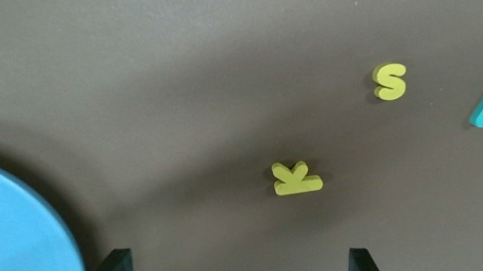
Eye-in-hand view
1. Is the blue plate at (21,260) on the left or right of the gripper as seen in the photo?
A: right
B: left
B
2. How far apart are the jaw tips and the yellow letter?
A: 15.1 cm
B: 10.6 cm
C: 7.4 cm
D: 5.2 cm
A
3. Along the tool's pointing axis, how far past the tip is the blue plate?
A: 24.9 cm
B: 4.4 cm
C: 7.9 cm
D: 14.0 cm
C
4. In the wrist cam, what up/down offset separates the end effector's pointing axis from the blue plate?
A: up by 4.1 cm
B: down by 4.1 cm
B
